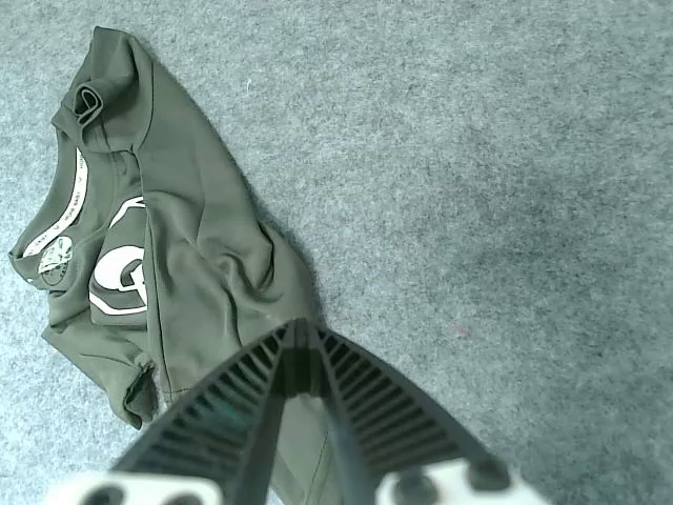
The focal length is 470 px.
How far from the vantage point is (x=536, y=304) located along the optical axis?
271 millimetres

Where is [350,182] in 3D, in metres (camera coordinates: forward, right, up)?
(0.312, 0.010, 0.047)

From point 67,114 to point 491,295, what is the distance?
1.090 feet

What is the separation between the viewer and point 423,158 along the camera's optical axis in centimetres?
30.5

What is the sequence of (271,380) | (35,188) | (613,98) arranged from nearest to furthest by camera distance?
(271,380), (613,98), (35,188)

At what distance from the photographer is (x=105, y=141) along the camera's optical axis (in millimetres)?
350

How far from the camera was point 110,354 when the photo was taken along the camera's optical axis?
1.025ft

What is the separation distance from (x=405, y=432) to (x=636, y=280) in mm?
234

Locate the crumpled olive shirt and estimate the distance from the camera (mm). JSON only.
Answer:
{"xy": [190, 241], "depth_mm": 315}

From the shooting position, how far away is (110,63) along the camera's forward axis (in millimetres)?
368

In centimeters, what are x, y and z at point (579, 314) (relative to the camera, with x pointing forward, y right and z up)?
(26.5, 13.6, -3.3)

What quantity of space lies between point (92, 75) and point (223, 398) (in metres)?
0.363

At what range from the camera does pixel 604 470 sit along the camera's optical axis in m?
0.247

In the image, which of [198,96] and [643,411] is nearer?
[643,411]

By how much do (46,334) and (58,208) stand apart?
0.092m

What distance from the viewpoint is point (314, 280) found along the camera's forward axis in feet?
0.998

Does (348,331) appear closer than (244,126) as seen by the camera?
Yes

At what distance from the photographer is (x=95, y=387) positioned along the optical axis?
0.325 meters
